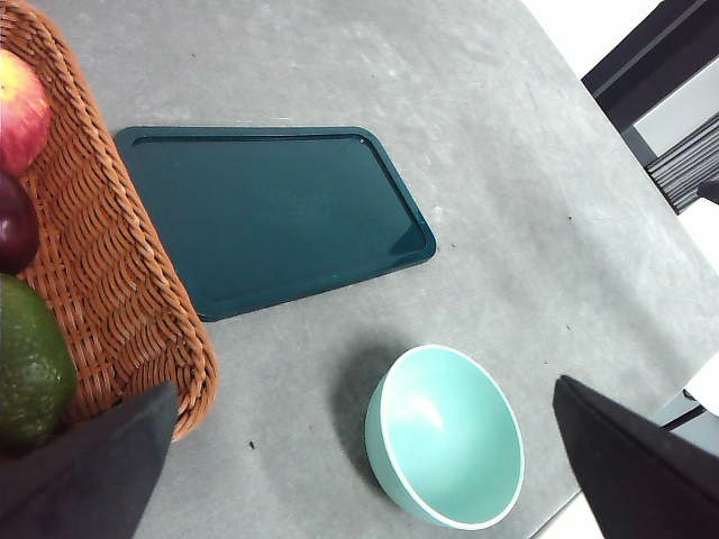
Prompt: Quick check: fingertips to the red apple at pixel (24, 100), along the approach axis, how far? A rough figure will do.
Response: 18cm more.

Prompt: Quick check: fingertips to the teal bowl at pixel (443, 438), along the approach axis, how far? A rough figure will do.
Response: 21cm more.

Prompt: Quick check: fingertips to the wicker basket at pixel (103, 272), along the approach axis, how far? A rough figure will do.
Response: 17cm more.

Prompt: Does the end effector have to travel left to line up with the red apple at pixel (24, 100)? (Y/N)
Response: Y

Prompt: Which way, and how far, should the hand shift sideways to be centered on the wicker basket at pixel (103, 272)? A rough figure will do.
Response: Maybe 15cm to the left.

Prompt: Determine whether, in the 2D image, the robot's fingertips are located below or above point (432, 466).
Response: The robot's fingertips appear above point (432, 466) in the 2D image.

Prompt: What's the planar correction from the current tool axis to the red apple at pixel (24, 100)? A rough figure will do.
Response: Shift 18cm to the left and 6cm up.

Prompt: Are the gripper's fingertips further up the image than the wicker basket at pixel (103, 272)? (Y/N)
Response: N.

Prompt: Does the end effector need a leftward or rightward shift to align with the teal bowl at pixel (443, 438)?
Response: The teal bowl at pixel (443, 438)? right.

